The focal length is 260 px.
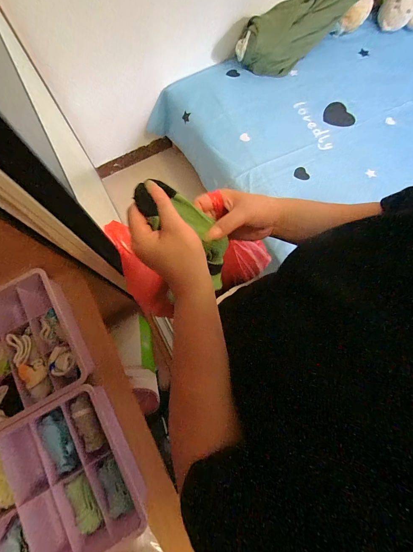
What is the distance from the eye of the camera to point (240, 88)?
1108 millimetres

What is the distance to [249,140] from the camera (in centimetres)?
106.5

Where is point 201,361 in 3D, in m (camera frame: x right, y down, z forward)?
(-0.007, 0.089, 0.274)

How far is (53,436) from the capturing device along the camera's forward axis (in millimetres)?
443

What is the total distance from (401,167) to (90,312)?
1.254 metres

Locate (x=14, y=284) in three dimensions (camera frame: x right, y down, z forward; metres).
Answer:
(-0.370, 0.015, 0.469)

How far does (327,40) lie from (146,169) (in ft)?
3.517

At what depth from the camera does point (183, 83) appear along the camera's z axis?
3.630 feet

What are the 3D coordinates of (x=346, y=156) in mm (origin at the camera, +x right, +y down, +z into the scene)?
(573, -498, 1076)

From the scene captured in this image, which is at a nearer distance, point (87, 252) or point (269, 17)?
point (87, 252)

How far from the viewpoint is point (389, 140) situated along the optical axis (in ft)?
3.597

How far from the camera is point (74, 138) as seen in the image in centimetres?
109.5

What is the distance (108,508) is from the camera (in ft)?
1.382

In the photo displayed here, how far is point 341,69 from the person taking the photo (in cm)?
114.1

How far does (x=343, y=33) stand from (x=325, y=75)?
19.1 centimetres

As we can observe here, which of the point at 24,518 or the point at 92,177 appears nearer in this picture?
the point at 24,518

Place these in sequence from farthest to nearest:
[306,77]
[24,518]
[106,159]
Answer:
[106,159] → [306,77] → [24,518]

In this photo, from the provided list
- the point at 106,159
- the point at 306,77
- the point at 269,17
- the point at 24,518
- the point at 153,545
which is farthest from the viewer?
the point at 106,159

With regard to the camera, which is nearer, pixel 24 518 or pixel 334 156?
pixel 24 518

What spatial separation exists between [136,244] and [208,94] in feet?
3.809

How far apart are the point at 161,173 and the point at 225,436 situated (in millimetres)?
1645

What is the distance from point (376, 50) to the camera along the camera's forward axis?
1141mm

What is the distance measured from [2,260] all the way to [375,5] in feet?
5.496
